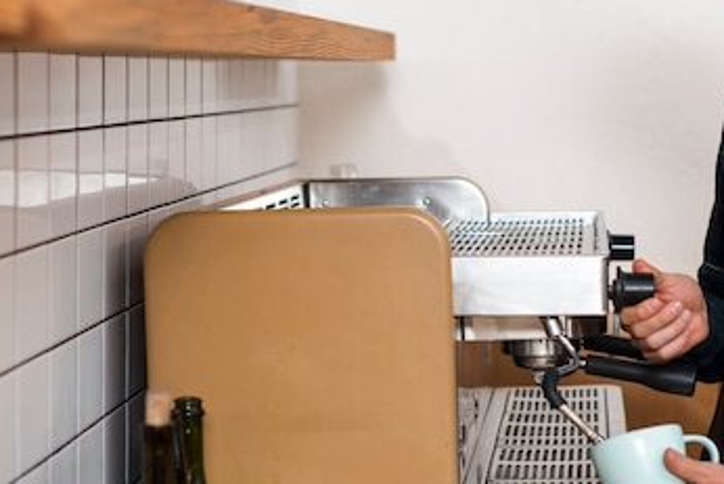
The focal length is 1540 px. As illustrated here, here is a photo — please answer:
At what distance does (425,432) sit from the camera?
4.92 feet

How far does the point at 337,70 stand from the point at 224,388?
125cm

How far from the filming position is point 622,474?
1.51 m

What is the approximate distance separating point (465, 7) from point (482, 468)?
46.5 inches

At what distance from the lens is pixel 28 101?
1373 millimetres

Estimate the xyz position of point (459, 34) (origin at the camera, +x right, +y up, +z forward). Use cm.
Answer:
(17, 36, 265)

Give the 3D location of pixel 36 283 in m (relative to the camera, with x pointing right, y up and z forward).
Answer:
(-0.29, -0.04, 1.40)

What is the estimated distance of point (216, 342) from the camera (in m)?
1.51

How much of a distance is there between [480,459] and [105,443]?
40cm

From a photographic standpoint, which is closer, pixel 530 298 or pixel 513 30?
pixel 530 298

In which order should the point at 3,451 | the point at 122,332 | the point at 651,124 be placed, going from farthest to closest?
1. the point at 651,124
2. the point at 122,332
3. the point at 3,451

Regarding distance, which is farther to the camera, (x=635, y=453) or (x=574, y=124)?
(x=574, y=124)

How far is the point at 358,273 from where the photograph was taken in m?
1.48

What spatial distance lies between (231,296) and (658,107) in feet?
4.23

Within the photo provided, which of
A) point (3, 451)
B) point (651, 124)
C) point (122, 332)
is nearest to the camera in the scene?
point (3, 451)

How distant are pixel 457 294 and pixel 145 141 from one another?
1.36 feet

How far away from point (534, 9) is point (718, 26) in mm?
312

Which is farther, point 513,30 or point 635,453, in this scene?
point 513,30

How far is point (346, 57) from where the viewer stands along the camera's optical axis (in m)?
1.87

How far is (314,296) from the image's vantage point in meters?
1.49

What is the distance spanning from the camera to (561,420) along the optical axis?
1925mm

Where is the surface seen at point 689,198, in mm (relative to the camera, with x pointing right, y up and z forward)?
(558, 75, 2601)

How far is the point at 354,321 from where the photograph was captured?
1.48 metres
